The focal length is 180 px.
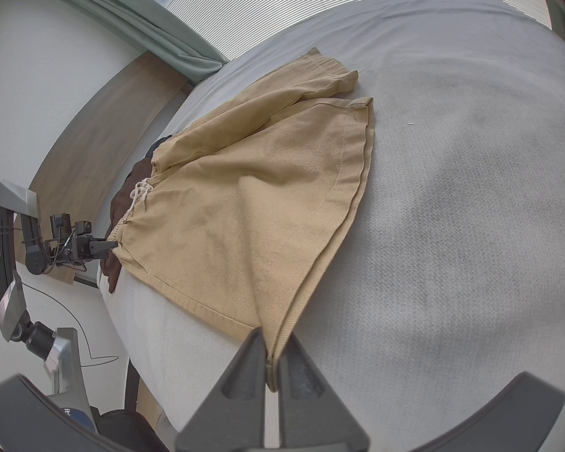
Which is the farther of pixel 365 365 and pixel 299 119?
pixel 299 119

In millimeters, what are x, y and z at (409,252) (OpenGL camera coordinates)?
(71, -14, -91)

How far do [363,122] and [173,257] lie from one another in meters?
0.24

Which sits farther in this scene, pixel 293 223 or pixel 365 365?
pixel 293 223

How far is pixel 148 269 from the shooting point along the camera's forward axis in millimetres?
211

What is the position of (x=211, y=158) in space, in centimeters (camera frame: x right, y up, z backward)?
(-8.3, 8.0, -20.1)

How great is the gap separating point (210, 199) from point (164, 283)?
11.3 cm

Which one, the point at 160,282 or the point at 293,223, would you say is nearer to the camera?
the point at 293,223

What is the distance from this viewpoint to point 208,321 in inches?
5.41

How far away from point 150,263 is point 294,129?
0.24 m

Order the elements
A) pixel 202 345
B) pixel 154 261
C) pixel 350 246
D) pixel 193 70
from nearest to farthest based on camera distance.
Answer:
1. pixel 350 246
2. pixel 202 345
3. pixel 154 261
4. pixel 193 70

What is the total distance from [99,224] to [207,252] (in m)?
0.97

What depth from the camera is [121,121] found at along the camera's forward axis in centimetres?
72.3

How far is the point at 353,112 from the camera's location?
0.483 feet

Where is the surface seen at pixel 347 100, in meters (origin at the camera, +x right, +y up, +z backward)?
(0.065, 0.122, -0.154)

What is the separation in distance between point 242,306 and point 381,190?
125 mm

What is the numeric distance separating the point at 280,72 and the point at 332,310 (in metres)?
0.36

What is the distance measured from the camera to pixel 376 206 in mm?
113

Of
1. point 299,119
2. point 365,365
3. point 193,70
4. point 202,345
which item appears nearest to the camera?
point 365,365

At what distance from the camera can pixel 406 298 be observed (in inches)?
3.25

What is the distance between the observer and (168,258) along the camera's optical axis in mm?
196

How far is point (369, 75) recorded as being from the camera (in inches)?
6.65

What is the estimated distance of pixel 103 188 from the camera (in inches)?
26.31
